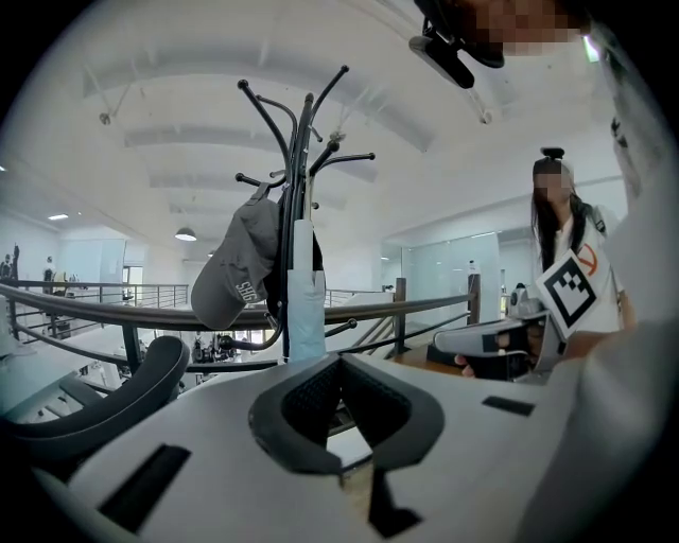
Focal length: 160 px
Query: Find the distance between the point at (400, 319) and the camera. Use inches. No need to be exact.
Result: 40 in
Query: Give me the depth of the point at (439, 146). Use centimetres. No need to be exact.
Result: 210 cm
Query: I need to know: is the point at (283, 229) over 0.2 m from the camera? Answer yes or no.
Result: yes
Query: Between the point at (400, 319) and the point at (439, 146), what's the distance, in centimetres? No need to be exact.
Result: 306 cm
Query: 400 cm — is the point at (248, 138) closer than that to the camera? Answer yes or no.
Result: yes
